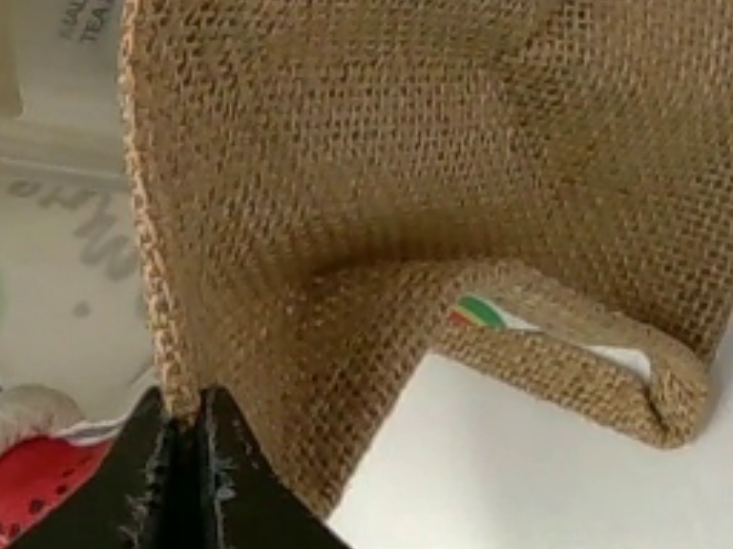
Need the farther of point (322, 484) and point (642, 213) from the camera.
Point (642, 213)
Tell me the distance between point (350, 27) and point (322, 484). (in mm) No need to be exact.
Approx. 63 millimeters
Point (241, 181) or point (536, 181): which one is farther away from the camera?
Point (536, 181)
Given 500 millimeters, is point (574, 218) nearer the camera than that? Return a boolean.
True
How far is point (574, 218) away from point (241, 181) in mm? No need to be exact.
Approx. 91 millimeters
